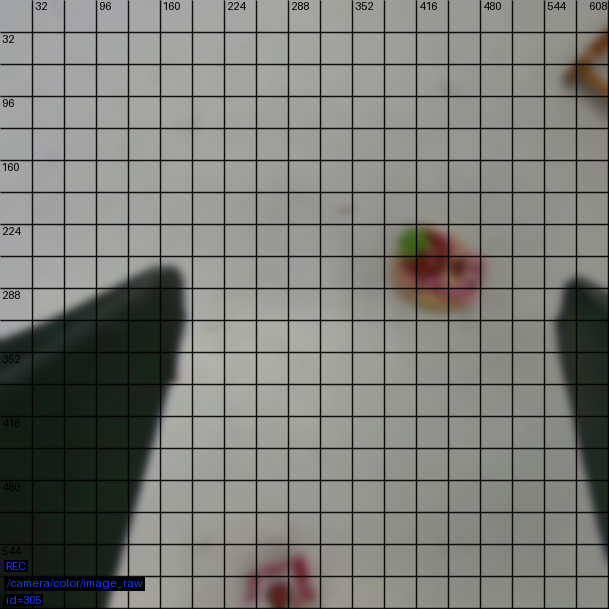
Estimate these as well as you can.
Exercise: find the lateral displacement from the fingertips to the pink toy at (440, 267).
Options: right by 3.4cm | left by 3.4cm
right by 3.4cm
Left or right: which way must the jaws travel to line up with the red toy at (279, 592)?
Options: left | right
left
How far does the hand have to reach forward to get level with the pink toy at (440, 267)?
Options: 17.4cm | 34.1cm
17.4cm
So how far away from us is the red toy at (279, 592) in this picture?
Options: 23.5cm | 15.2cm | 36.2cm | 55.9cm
36.2cm
